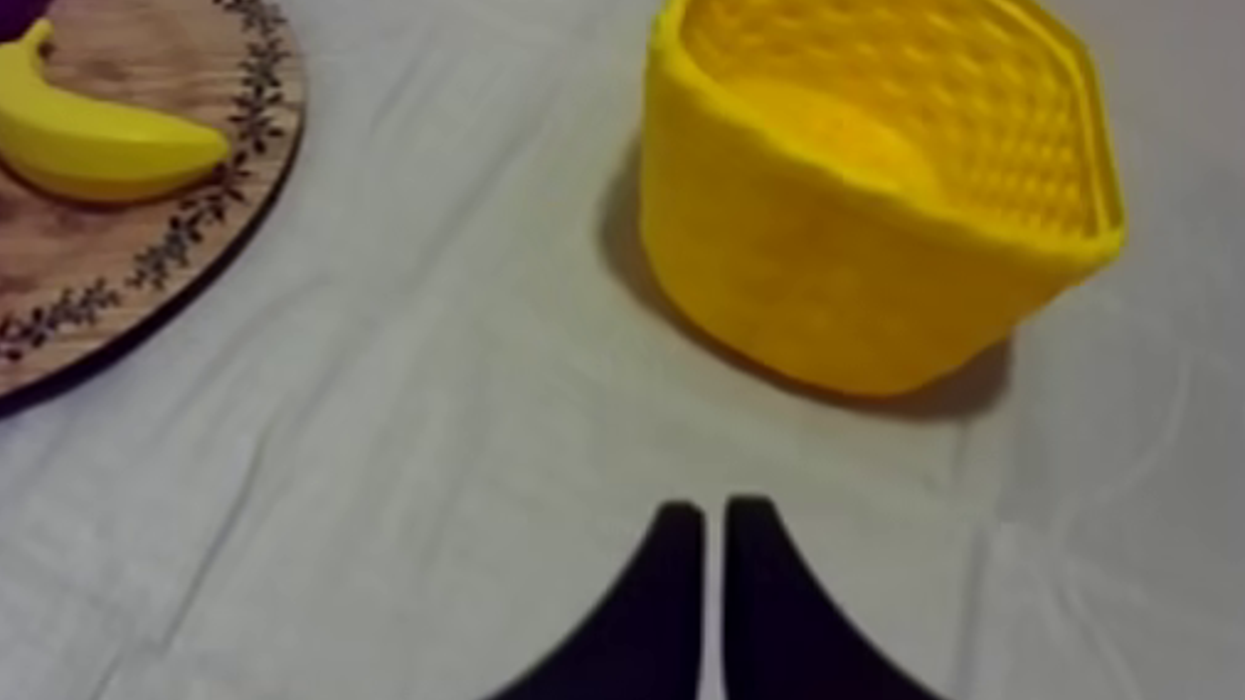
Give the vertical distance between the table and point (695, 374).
0 millimetres.
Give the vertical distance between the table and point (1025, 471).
0 millimetres.
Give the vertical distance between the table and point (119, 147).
31 millimetres.
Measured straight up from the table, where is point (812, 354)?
22 millimetres.
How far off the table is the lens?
268 millimetres.
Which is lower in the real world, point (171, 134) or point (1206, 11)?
Point (171, 134).
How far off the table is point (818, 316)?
44 millimetres.
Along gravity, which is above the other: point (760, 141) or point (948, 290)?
Point (760, 141).
